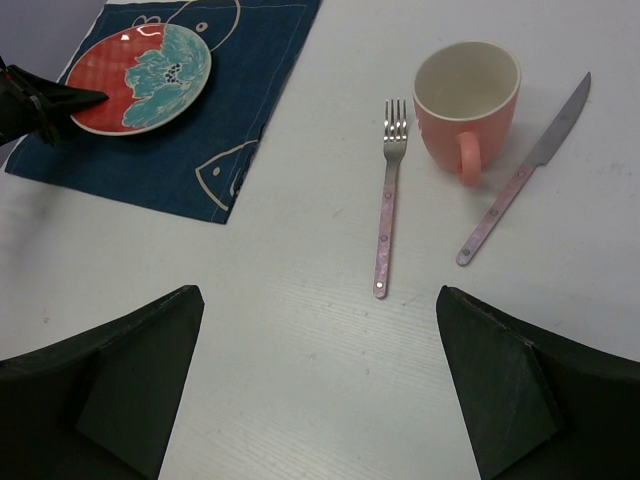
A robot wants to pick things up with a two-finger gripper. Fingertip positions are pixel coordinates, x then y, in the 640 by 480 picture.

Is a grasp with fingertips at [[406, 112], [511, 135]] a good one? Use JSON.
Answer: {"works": true}

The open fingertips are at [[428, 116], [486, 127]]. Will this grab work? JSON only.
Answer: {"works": false, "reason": "too_narrow"}

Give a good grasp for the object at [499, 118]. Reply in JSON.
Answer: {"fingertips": [[410, 118], [523, 111]]}

